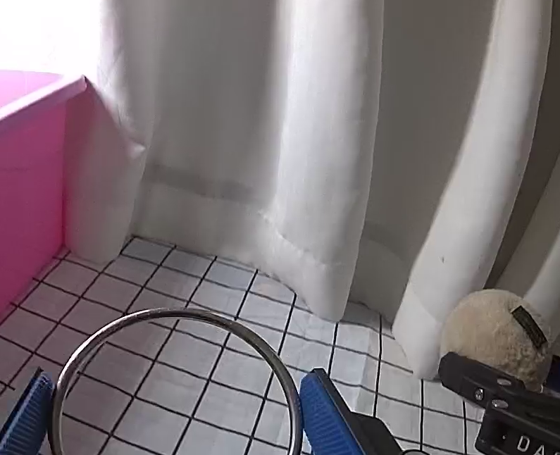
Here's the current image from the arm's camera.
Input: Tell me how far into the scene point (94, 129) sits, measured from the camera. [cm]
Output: 36.0 cm
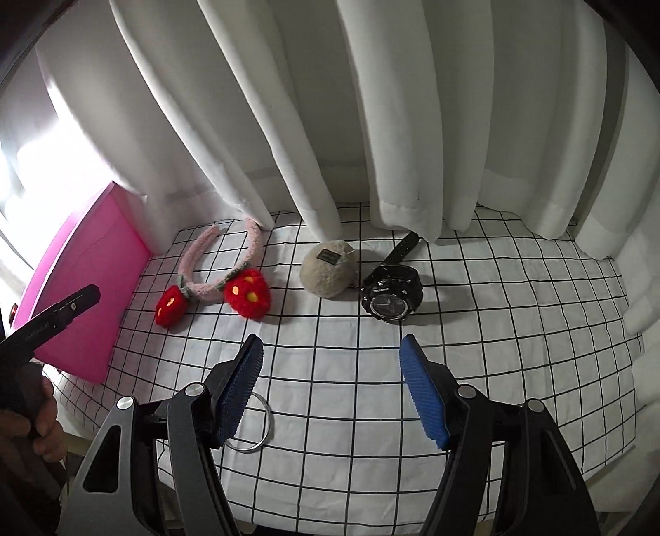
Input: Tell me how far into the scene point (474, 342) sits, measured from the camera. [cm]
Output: 24.3 cm
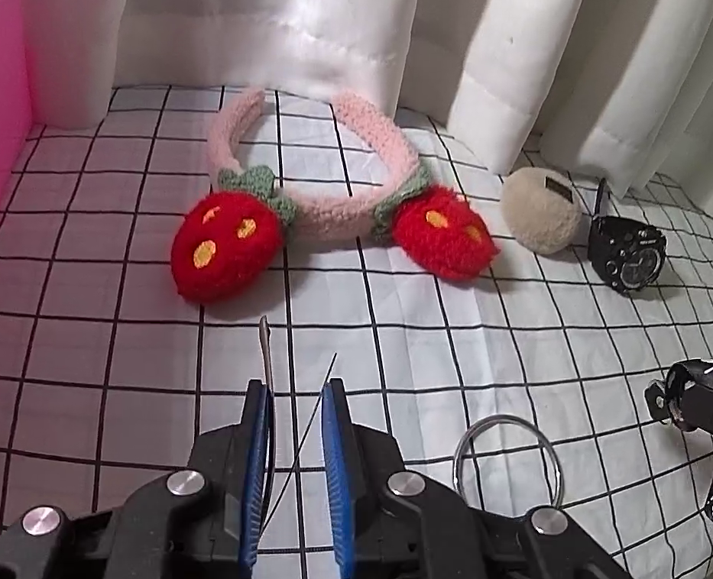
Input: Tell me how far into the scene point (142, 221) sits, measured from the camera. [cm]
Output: 26.6 cm
